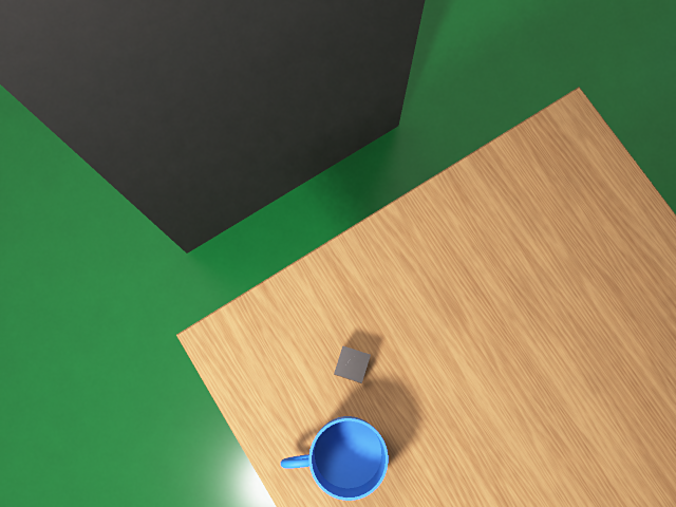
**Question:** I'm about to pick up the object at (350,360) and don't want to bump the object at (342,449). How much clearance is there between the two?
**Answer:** 1.7 in

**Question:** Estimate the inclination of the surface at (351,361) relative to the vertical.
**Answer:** 90 degrees

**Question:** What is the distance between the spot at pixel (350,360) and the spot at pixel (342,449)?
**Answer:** 4.5 in

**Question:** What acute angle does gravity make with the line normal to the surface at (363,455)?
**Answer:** 0 degrees

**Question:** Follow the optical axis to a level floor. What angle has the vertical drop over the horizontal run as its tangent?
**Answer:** 78 degrees

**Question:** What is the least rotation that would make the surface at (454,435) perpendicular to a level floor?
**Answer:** 90 degrees

